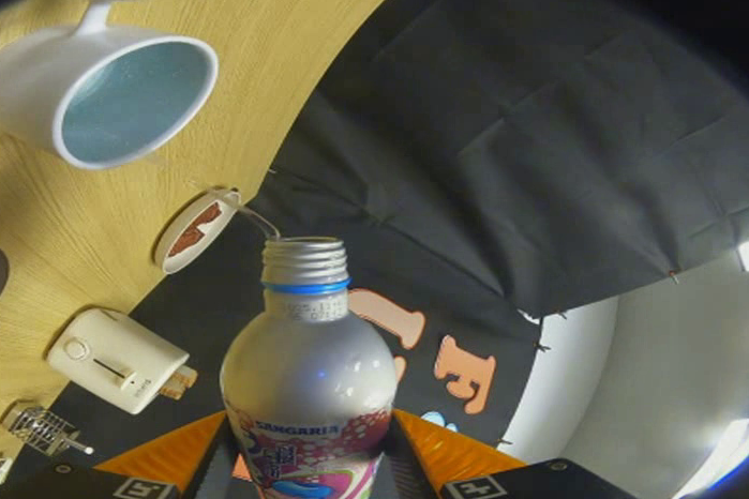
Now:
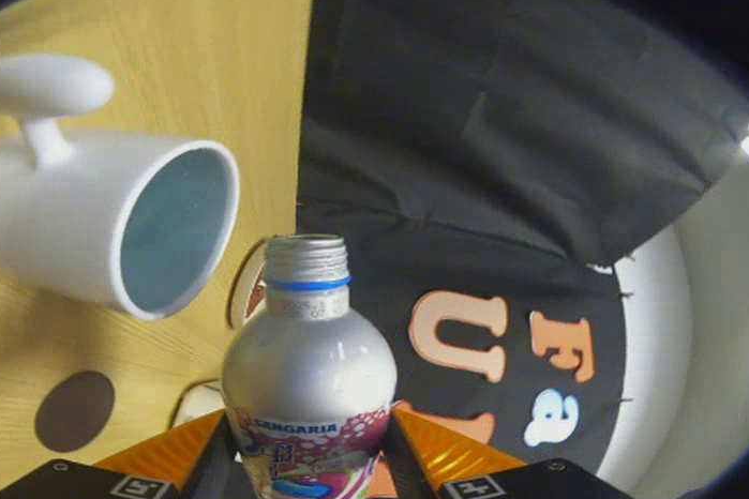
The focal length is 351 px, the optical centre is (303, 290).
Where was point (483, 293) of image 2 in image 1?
[408, 305]
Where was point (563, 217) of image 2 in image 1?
[516, 263]
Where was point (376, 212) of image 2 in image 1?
[341, 200]
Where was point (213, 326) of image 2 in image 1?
[136, 251]
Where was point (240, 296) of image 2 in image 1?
[172, 231]
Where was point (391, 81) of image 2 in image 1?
[413, 83]
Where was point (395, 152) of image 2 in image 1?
[384, 148]
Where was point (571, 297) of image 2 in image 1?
[490, 333]
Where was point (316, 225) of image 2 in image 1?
[280, 195]
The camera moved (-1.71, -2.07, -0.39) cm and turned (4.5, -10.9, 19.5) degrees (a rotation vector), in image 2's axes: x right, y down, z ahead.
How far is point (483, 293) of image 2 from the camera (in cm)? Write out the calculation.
In image 1: (408, 305)
Lens distortion: too large to triangulate
Depth by eye ≈ 94.7 cm
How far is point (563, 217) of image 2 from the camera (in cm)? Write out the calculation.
In image 1: (516, 263)
Lens distortion: too large to triangulate
Depth by eye ≈ 80.6 cm
